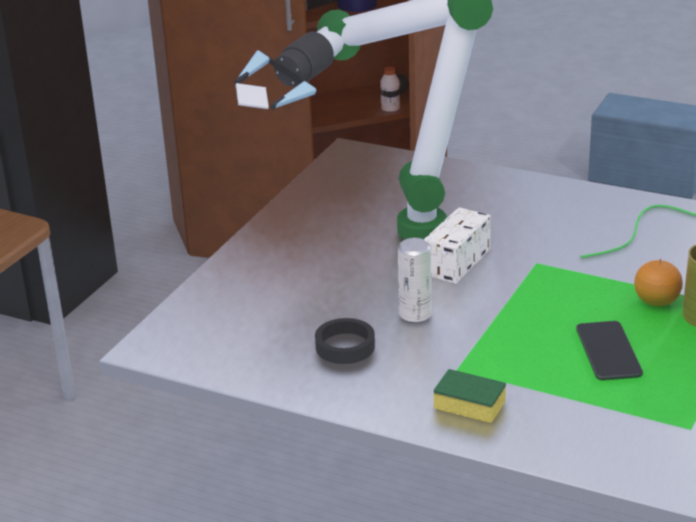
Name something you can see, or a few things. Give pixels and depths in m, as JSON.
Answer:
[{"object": "box", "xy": [459, 243], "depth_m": 2.353}, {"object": "can", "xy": [415, 280], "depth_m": 2.232}]

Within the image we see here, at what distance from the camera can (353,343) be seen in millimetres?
2234

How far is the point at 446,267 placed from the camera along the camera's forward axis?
2.371 meters

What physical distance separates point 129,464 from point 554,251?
43.52 inches

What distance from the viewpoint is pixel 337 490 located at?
2.915 metres

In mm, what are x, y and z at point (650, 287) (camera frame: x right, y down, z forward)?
(490, 43, 2253)

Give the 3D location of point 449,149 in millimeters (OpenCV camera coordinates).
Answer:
(313, -342, 4276)

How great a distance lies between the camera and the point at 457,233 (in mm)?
2383

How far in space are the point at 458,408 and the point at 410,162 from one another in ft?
1.955

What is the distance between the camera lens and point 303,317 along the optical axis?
2305mm

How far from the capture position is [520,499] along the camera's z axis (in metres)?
2.867

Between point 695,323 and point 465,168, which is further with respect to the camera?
point 465,168

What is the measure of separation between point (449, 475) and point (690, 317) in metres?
0.863

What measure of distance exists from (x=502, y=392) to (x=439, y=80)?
59.5cm

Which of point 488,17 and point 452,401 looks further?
point 488,17

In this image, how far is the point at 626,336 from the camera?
7.235 feet

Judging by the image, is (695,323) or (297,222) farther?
(297,222)

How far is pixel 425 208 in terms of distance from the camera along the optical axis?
2.468 metres
